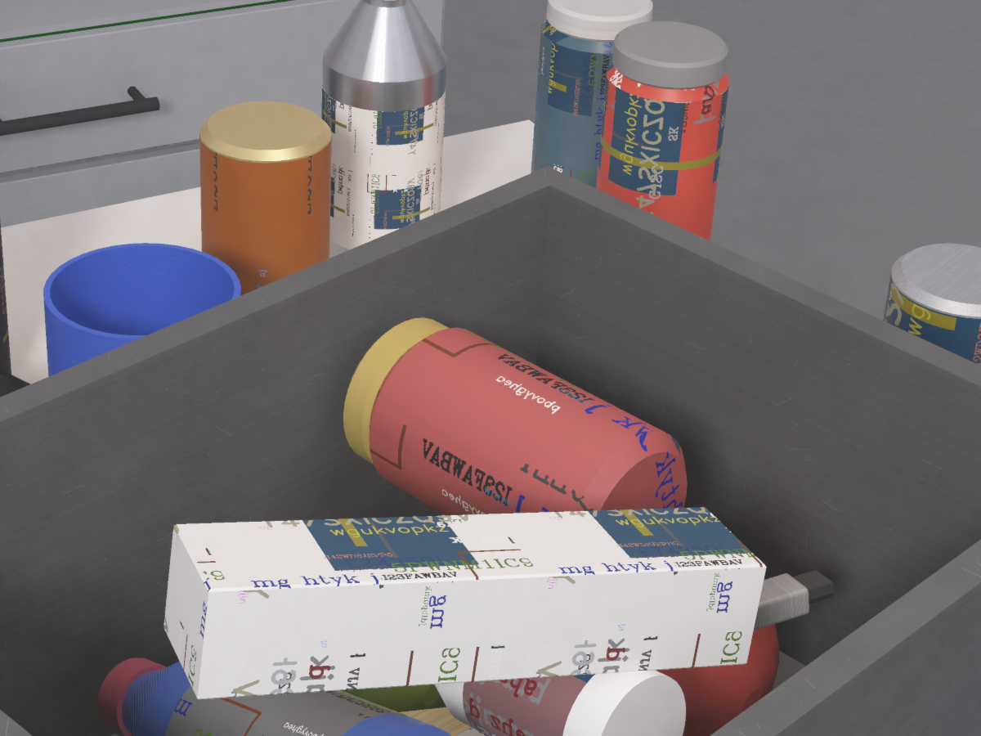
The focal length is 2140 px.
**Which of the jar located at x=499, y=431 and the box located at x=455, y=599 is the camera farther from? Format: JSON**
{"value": "jar"}

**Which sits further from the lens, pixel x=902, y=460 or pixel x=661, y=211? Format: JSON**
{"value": "pixel x=661, y=211"}

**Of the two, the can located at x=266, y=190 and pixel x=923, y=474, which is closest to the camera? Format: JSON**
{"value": "pixel x=923, y=474"}

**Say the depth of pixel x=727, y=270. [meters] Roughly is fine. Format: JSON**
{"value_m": 0.87}

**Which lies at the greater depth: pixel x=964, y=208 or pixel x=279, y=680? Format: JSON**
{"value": "pixel x=964, y=208"}

